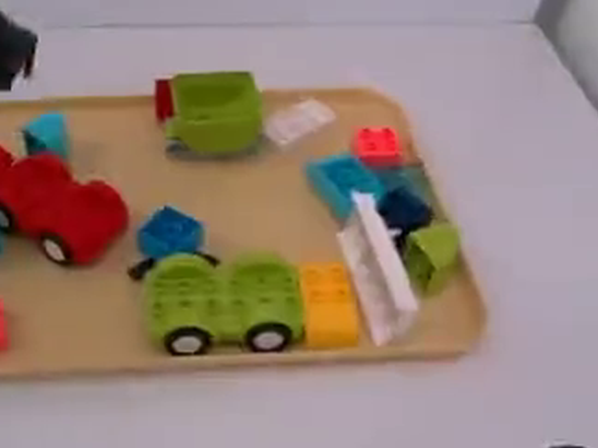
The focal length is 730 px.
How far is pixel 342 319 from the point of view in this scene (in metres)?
0.446

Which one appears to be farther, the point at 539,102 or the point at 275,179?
the point at 539,102

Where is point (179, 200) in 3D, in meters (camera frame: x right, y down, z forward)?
(-0.088, -0.018, 0.526)

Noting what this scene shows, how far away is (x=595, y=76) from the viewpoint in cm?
71.1

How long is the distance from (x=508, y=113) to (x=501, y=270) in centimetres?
19.0

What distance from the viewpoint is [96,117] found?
0.586 m

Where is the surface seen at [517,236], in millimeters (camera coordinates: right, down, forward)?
(153, 9, 543)

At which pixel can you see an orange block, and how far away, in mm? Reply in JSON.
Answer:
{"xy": [331, 306], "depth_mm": 450}

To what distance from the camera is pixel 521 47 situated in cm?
73.4

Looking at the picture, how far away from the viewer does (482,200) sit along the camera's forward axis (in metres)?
0.568

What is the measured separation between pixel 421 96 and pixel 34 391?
0.418 metres

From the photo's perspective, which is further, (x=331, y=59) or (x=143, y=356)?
(x=331, y=59)

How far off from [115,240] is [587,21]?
0.499 metres

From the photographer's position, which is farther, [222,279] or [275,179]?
[275,179]

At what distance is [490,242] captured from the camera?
0.536m

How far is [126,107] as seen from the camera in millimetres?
597

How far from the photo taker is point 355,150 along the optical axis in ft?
1.873

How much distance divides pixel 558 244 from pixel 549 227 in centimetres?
1.7
